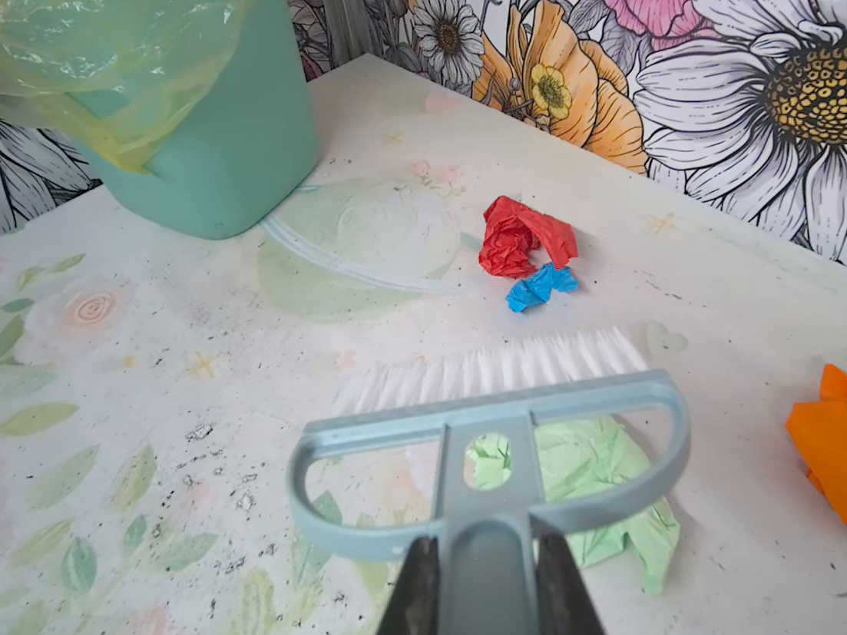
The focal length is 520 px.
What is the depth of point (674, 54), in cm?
47.9
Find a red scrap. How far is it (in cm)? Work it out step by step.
Pixel: (521, 227)
Edge pixels: (486, 234), (577, 246)
Apparent span = √((577 − 486)² + (246 − 234)²) = 92 px
True span ≈ 7.9 cm
Depth = focal length × true span / apparent span = 520 × 7.9 / 92 = 44.7 cm
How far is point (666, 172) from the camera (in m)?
0.557
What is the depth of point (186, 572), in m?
0.320
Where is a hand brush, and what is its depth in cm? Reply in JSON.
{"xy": [491, 630], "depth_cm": 7.0}
